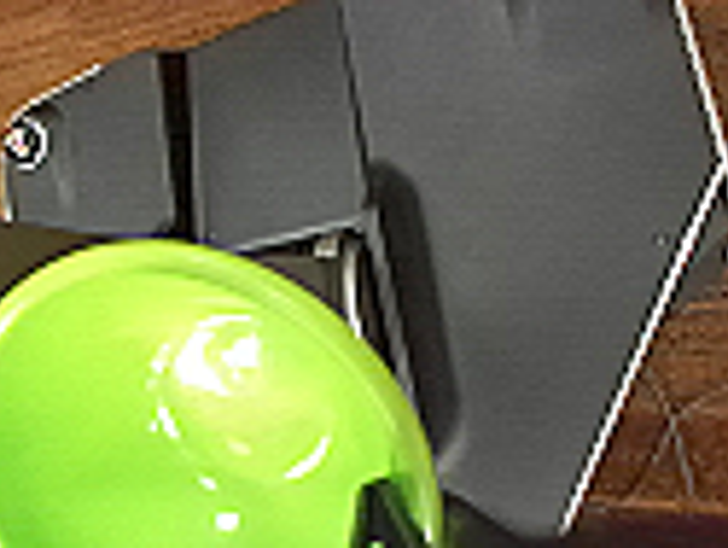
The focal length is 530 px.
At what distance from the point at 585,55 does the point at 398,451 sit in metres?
0.36

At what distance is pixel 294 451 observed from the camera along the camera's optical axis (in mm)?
156

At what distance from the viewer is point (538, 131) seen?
38.5 cm

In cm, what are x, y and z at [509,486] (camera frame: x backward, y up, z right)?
(-36.1, -14.3, 9.7)

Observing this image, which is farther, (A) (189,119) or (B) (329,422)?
(A) (189,119)

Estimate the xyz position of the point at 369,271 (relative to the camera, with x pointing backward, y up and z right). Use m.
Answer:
(-0.358, 0.002, 0.003)

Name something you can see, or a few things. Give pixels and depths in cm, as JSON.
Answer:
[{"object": "light green bowl", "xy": [189, 416], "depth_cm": 16.2}]

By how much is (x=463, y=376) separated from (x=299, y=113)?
27.8 centimetres

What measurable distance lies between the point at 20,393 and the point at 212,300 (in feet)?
0.19

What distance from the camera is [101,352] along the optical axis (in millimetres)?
149

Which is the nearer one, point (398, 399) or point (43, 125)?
point (398, 399)

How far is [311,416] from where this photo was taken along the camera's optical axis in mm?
151

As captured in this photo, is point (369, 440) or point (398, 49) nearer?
point (369, 440)

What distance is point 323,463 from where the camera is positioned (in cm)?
15.3

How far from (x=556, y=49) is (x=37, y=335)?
38.1 cm

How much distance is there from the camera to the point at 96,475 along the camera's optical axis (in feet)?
0.49

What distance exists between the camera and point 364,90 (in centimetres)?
42.5

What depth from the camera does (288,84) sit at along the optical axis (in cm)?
49.6
